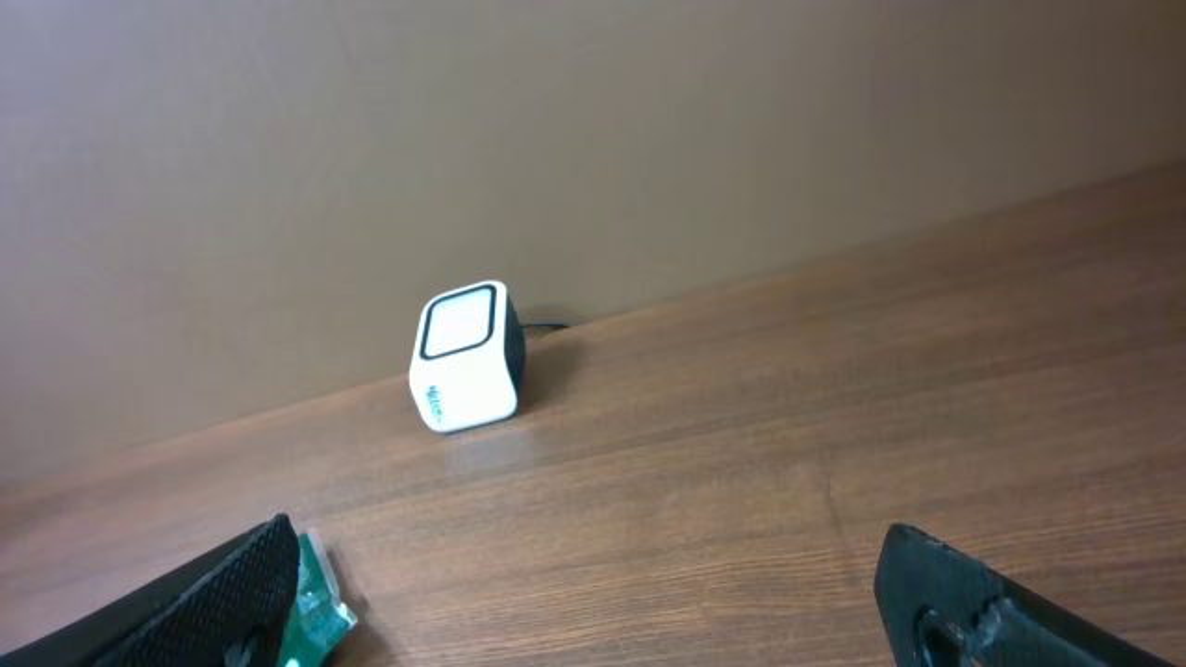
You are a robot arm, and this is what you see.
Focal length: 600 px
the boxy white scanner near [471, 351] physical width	4 inches.
